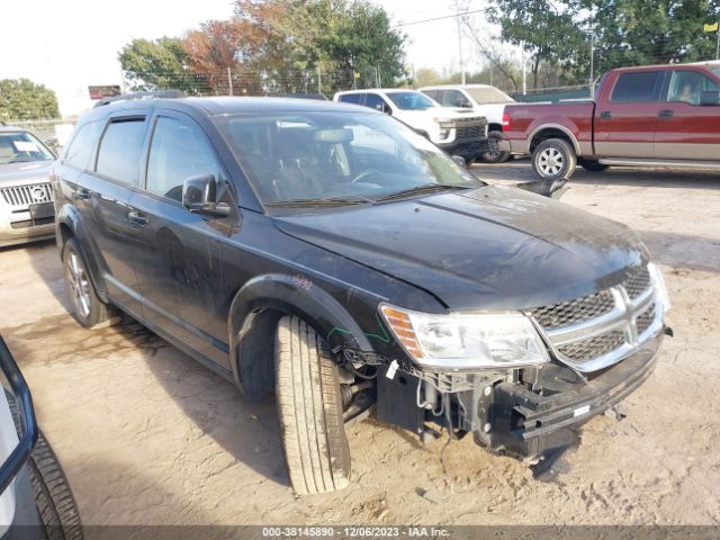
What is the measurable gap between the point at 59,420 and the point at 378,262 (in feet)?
7.90

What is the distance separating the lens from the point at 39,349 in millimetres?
4461

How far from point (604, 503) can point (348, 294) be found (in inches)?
57.9

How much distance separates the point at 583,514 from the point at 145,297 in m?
2.82

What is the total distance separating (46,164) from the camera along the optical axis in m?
8.29

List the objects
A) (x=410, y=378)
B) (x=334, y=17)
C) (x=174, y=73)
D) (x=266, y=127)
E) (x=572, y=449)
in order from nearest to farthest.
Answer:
(x=410, y=378) < (x=572, y=449) < (x=266, y=127) < (x=334, y=17) < (x=174, y=73)

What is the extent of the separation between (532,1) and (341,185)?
73.4 ft

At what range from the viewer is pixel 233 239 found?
278 cm

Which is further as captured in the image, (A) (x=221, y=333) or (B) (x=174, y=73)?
(B) (x=174, y=73)

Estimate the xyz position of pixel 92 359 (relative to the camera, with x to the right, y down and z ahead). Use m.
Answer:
(-1.99, 0.67, 4.21)

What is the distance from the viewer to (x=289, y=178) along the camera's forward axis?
2.99m

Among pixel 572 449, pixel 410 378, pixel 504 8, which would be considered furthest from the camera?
pixel 504 8

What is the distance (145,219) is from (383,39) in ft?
84.4

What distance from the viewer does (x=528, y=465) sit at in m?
2.75

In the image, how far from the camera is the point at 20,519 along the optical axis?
5.14 feet

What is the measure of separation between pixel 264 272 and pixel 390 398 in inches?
31.5

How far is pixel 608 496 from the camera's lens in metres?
2.51

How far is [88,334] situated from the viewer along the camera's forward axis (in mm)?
4703

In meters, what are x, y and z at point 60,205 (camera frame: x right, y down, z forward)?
(-2.58, -0.56, 4.87)

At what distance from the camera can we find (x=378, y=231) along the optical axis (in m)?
2.53

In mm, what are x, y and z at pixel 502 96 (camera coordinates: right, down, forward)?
(3845, -4696, 15273)

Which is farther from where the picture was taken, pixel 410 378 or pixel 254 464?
pixel 254 464
